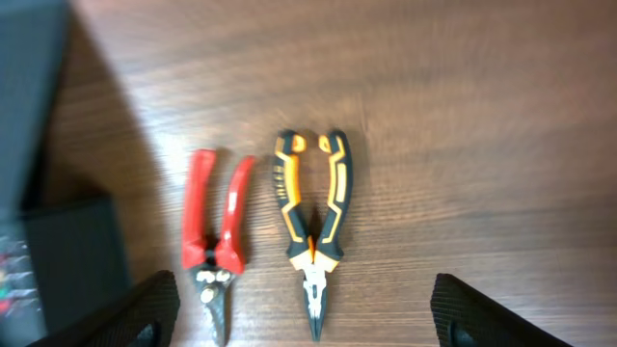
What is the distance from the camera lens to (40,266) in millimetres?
196

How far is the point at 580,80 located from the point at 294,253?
229mm

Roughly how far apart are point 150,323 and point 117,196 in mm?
223

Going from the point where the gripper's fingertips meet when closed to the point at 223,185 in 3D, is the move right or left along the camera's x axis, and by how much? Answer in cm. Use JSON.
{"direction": "left", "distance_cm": 6.6}

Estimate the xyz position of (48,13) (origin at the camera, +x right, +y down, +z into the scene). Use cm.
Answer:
(-20.9, -12.9, 25.3)

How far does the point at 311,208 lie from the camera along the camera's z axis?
0.797 feet

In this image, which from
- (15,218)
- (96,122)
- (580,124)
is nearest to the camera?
(15,218)

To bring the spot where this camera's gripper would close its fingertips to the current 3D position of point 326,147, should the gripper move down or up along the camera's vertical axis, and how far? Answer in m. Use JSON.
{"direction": "up", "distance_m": 0.052}

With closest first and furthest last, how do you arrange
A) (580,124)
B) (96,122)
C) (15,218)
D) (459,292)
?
(459,292), (15,218), (580,124), (96,122)

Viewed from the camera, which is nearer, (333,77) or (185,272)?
(333,77)

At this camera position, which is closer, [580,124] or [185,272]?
[580,124]

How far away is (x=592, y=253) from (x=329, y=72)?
0.227 metres

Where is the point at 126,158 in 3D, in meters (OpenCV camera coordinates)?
(-0.149, -0.012, 0.260)

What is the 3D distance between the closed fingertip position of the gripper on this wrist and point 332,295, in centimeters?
16.7

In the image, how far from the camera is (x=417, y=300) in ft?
0.785

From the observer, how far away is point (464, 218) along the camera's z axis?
0.228 m

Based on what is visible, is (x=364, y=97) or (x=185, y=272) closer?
(x=364, y=97)

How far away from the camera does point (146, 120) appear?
254 mm

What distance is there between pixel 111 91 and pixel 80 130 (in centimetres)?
4.5

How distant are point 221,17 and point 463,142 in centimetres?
20.1

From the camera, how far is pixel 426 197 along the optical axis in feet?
0.755

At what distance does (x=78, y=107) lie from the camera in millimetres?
261

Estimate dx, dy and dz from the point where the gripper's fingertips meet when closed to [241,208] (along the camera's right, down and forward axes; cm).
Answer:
(-4.9, -0.7, 14.6)

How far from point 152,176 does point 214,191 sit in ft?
0.180

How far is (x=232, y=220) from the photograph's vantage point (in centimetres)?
23.8

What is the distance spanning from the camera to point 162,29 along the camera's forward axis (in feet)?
0.799

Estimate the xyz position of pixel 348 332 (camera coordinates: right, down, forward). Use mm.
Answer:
(34, 128, 250)
